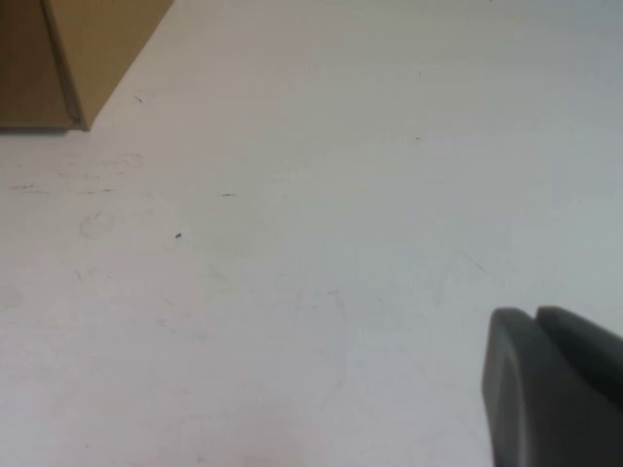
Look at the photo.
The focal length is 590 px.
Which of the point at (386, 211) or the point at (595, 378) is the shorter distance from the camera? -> The point at (595, 378)
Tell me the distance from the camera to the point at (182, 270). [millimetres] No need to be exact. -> 323 millimetres
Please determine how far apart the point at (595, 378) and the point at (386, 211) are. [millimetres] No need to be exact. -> 282 millimetres
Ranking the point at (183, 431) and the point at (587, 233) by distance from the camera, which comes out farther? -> The point at (587, 233)
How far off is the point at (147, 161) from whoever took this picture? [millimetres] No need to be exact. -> 411 millimetres
